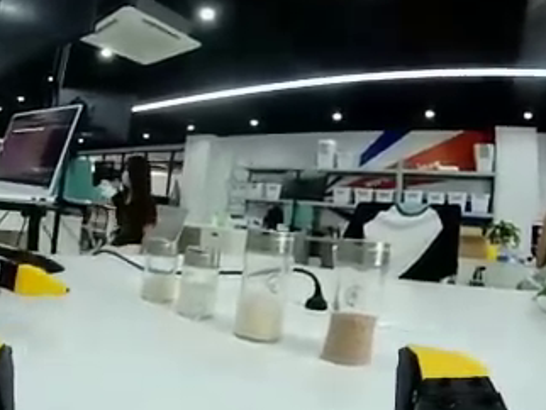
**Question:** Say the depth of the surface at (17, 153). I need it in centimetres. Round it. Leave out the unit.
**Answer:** 79

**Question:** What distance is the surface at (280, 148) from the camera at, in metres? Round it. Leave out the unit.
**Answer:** 6.12

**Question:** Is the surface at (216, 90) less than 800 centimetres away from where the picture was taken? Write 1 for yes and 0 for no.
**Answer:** 1

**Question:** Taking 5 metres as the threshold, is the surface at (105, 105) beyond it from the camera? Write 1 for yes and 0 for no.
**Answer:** 0

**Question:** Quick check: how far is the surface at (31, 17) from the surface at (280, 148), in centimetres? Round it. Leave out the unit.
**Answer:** 548

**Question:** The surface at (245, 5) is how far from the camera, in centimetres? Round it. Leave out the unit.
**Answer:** 312

